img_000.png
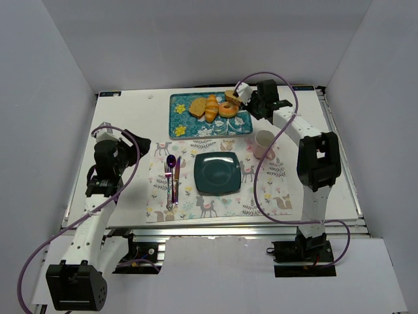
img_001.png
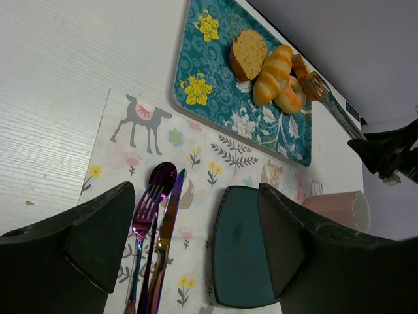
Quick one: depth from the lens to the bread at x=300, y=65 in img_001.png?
55.8 cm
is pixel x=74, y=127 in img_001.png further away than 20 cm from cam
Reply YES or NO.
YES
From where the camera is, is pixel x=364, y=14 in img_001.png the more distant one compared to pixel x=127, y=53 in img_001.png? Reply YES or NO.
YES
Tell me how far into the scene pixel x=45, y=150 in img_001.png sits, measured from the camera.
27.0 cm
